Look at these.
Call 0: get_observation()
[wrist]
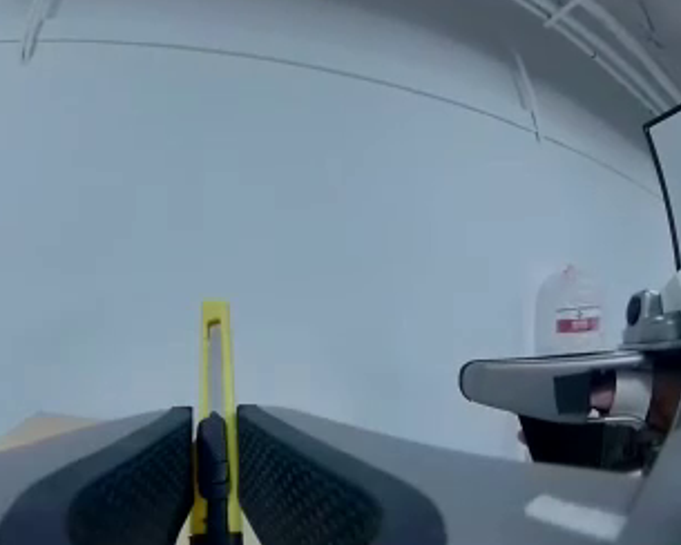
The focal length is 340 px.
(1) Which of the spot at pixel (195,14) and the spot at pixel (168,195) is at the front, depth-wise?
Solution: the spot at pixel (168,195)
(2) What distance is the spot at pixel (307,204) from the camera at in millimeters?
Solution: about 1142 millimeters
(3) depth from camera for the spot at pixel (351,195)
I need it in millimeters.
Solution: about 1232 millimeters
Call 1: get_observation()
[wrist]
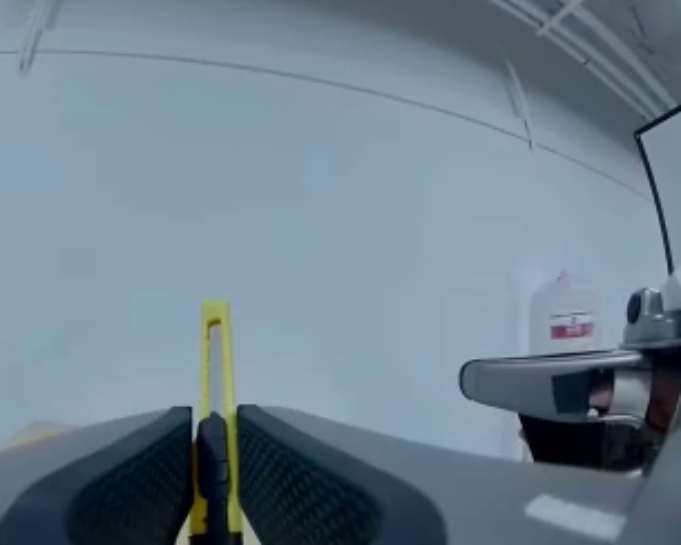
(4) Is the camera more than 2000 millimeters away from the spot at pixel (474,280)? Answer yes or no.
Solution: no
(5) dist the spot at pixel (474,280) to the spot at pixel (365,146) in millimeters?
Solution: about 710 millimeters
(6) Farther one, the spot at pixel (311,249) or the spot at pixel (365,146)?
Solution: the spot at pixel (365,146)
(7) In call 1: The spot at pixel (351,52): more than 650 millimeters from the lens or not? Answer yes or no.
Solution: yes
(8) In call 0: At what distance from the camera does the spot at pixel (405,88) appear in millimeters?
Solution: about 1473 millimeters
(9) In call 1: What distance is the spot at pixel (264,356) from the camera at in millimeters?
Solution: about 1015 millimeters
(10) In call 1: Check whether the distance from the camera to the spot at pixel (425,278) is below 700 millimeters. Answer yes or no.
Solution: no
